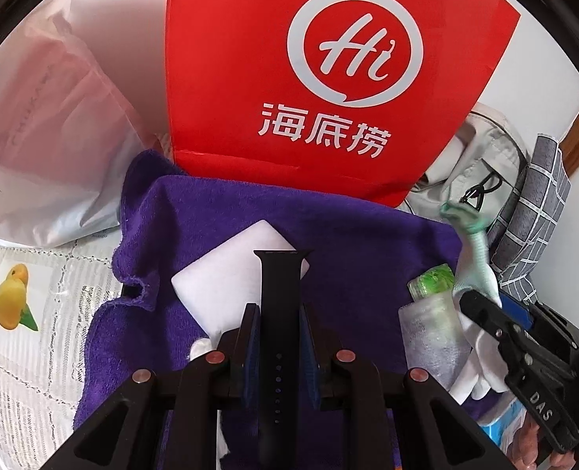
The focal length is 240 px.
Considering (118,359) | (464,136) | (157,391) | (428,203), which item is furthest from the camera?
(428,203)

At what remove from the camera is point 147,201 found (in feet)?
0.506

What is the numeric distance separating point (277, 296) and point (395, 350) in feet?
0.415

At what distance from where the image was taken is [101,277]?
14.6 centimetres

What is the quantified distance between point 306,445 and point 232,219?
17.9 cm

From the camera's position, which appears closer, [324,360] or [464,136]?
[324,360]

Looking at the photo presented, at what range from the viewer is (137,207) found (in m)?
0.156

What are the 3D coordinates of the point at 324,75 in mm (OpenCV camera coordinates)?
(22, -98, 124)

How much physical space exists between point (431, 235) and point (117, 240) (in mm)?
307

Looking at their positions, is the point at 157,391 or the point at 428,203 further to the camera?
the point at 428,203

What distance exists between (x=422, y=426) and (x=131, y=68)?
0.312 m

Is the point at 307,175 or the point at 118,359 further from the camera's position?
the point at 307,175

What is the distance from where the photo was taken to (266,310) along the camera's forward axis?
12.2cm

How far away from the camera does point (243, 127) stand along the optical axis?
15.5 centimetres

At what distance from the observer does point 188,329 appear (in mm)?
144

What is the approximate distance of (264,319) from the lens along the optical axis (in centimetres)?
11.9

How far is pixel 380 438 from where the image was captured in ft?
0.135

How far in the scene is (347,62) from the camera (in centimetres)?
11.5

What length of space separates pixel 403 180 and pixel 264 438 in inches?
8.89

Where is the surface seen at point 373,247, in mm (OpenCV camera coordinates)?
(81, 11, 224)

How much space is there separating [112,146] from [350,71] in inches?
6.66

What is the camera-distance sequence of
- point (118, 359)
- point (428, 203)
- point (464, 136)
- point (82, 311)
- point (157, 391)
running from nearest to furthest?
point (157, 391) < point (118, 359) < point (82, 311) < point (464, 136) < point (428, 203)

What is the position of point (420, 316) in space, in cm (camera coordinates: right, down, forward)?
(11.5, 6.9, 17.9)
